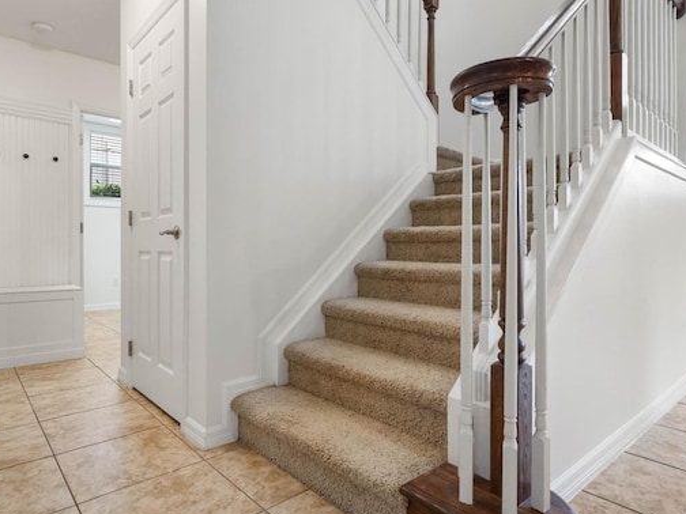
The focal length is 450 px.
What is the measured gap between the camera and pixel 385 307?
2.06 metres

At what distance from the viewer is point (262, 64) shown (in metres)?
2.03

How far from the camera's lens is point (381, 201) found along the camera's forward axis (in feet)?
8.69

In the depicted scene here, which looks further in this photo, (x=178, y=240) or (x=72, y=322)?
(x=72, y=322)

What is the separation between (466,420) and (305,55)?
1823mm

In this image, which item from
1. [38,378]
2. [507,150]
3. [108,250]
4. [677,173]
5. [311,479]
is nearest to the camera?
[507,150]

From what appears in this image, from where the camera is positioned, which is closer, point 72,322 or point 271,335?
point 271,335

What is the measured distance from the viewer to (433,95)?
303cm

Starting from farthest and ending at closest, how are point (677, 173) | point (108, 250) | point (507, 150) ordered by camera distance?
point (108, 250) → point (677, 173) → point (507, 150)

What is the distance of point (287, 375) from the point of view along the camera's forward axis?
2.10 meters

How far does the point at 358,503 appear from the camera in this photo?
55.4 inches

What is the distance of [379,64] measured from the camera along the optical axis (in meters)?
2.60

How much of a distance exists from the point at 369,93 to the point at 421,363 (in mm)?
1558

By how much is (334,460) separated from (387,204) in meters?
1.57

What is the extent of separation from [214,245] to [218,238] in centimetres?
3

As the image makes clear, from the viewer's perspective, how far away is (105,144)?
605 centimetres

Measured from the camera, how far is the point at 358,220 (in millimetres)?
2539

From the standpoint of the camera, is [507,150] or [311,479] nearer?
[507,150]

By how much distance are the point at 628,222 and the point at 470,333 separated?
1170 mm

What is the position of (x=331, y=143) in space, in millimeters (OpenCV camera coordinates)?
(-62, -595, 2349)

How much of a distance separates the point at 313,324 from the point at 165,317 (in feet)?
2.39

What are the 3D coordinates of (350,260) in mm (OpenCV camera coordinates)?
(38, 16, 2419)

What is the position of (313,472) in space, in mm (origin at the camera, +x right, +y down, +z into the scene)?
(-101, 734, 1563)
